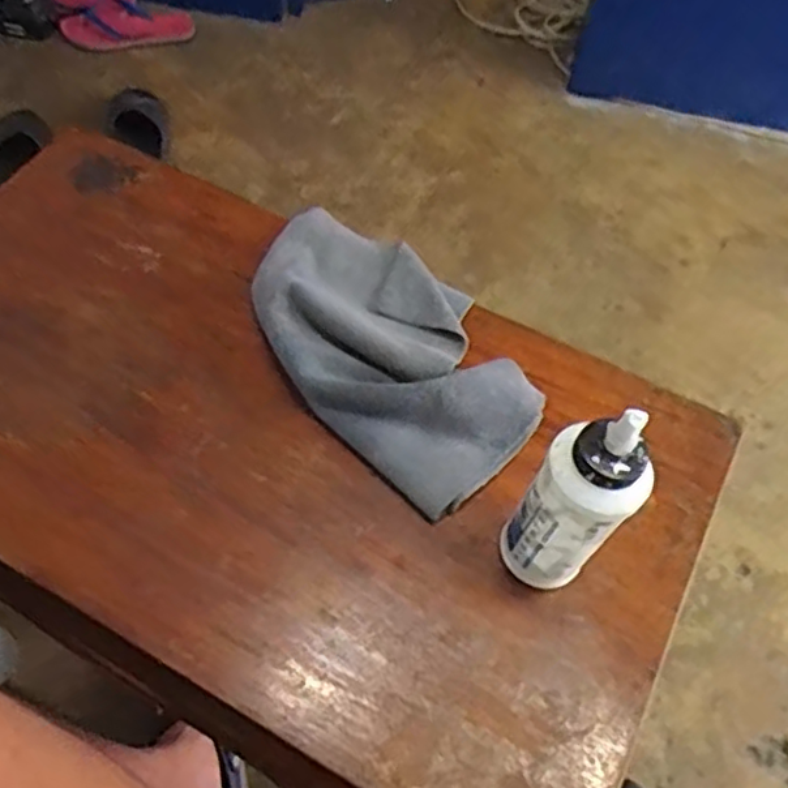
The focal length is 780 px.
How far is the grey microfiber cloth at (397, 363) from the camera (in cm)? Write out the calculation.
Opposite edges: (277, 234), (506, 464)
Real size ≈ 27.8 cm
Size in pixels = √((506 - 277)² + (464 - 234)²) = 325 px
Depth = focal length × real size / size in pixels = 780 × 27.8 / 325 = 66.7 cm
